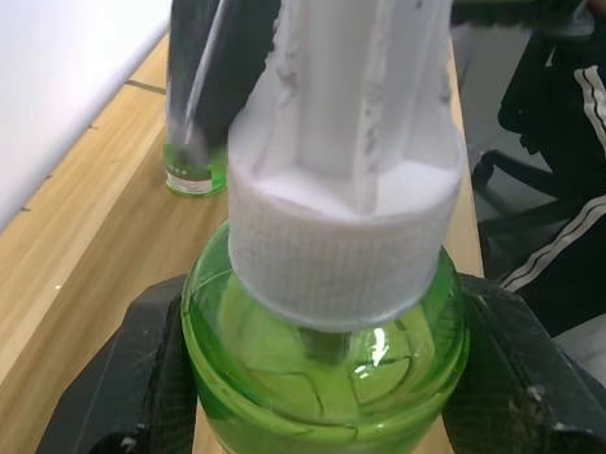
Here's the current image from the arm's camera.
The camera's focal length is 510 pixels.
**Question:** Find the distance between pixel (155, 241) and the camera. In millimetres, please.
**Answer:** It's about 282 millimetres away.

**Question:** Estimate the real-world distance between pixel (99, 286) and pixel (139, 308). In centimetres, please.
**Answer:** It comes to 19.9 centimetres.

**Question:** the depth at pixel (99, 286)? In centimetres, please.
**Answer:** Around 25.5 centimetres.

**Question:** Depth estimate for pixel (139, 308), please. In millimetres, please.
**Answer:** 74 millimetres.

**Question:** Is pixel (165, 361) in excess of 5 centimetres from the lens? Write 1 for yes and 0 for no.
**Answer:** 1

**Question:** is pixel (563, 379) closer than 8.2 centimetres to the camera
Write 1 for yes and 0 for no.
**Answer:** 1

